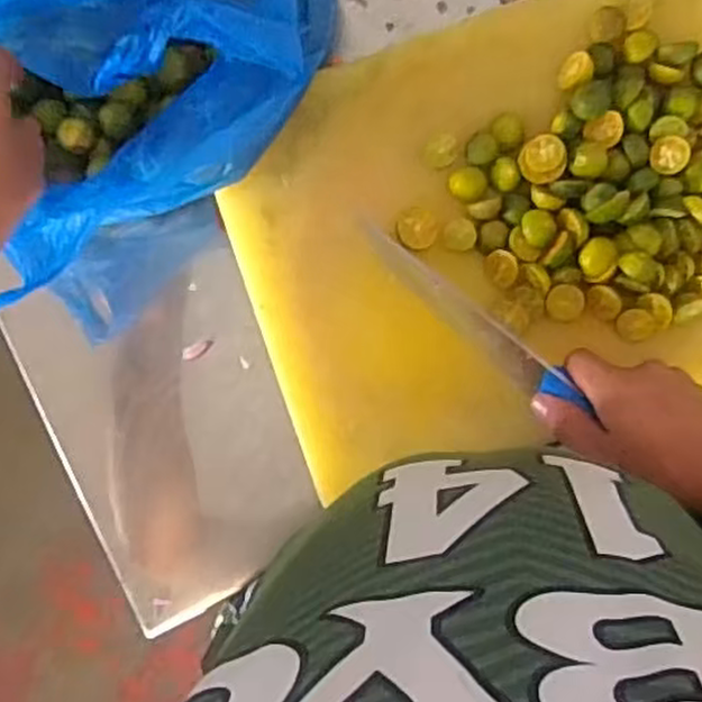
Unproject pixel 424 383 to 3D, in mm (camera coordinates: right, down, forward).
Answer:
(52, 25, 573)

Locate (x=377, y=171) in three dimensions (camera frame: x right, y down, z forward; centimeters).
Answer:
(2.1, -12.3, 58.4)

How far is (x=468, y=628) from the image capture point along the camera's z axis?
25.3cm

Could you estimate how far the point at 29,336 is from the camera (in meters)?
0.80

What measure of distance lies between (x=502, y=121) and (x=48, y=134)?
30.6cm

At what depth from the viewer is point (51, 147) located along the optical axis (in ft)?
1.89

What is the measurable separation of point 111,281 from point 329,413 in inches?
9.73

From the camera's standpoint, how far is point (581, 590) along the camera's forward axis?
27.0cm

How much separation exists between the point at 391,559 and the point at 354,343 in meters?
0.29

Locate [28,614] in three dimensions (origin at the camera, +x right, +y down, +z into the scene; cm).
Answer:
(-57.6, 48.2, 148.8)

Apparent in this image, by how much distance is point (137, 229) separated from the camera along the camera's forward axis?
638 mm

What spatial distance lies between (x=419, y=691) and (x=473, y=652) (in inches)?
0.94

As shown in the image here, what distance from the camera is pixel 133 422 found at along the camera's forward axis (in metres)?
0.84

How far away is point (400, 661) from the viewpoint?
0.24 m

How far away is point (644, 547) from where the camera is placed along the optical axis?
30.4cm

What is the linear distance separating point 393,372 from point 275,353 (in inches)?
3.29

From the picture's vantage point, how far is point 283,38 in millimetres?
547
